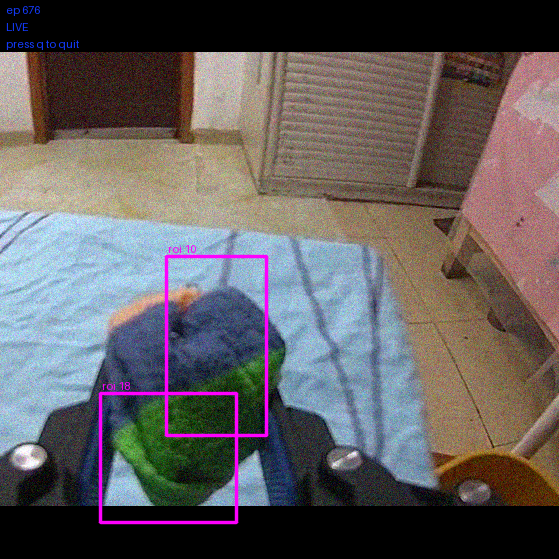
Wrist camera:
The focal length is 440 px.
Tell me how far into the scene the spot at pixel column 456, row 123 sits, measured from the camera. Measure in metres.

1.96 m

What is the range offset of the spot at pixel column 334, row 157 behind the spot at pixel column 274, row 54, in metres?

0.34 m

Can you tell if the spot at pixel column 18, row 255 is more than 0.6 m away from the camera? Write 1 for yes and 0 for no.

0

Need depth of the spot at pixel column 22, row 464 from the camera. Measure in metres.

0.07 m

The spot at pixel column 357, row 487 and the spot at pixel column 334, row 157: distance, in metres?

1.96 m

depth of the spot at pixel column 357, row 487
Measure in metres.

0.07 m

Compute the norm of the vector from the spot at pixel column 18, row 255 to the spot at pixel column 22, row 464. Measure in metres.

0.24 m

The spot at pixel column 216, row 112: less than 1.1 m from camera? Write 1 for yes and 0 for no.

0

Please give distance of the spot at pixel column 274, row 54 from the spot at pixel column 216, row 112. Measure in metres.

0.80 m

